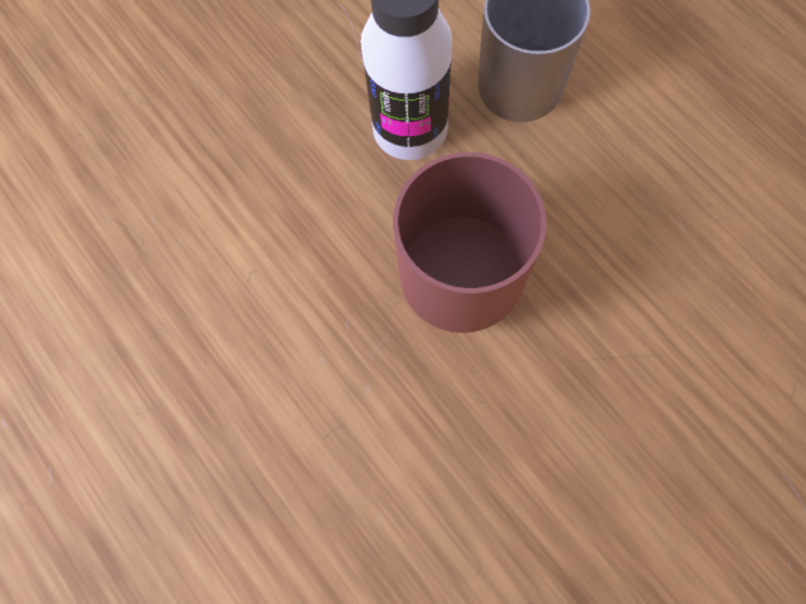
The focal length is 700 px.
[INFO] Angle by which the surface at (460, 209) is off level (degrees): 89
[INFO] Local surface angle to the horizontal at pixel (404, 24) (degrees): 90
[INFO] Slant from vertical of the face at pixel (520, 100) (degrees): 2
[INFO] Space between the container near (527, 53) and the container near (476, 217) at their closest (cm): 6.3
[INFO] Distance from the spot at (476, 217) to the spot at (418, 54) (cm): 9.9
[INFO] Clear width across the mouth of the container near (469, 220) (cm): 6.4
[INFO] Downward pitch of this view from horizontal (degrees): 73
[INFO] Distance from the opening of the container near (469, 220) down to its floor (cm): 6.8
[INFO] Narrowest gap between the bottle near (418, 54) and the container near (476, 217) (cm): 3.9
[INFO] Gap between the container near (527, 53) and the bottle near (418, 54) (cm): 2.2
